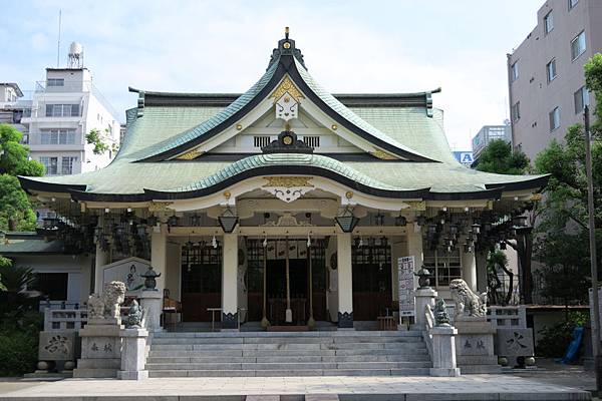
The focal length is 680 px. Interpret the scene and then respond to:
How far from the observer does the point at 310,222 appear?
71.8 ft

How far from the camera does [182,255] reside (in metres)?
22.7

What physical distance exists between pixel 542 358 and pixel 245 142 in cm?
1236

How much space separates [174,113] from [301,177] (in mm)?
9588

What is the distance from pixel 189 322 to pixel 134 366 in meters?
6.38

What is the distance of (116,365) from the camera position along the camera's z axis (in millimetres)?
16953

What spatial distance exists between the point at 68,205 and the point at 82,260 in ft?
14.5

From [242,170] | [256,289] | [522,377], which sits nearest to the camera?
[522,377]

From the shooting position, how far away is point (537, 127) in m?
39.2

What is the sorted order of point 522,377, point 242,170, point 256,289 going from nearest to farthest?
point 522,377, point 242,170, point 256,289

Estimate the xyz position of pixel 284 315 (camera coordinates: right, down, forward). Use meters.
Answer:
(-0.54, 3.76, 22.23)

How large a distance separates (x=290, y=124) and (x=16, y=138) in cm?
1610

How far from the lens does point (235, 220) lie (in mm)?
20141

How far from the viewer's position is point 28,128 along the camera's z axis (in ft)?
190

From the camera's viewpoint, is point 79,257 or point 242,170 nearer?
point 242,170

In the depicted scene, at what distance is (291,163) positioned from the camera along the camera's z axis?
1911 cm

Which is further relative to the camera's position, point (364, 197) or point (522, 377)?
point (364, 197)

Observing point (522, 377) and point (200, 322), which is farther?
point (200, 322)

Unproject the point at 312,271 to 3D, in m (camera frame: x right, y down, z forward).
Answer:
(0.39, 2.38, 22.88)

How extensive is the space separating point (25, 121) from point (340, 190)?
4531cm

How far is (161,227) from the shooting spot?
2045 centimetres

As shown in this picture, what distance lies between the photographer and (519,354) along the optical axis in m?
18.1

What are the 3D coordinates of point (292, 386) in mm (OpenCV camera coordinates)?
(-174, 3791, 13844)
